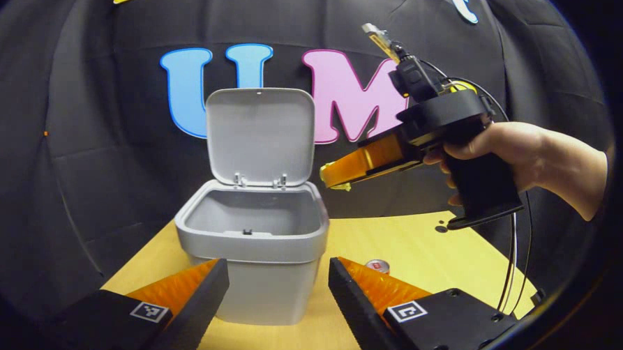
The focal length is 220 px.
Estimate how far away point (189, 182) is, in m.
0.709
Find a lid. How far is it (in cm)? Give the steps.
Location: (261, 126)
Endpoints: (207, 137), (314, 137)
Size in pixels = 314 - 207 = 107 px
Actual size ≈ 19.7 cm
Distance from the camera = focal length · actual size / size in pixels = 220 · 19.7 / 107 = 40.5 cm
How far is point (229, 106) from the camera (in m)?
0.373
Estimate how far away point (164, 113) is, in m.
0.607
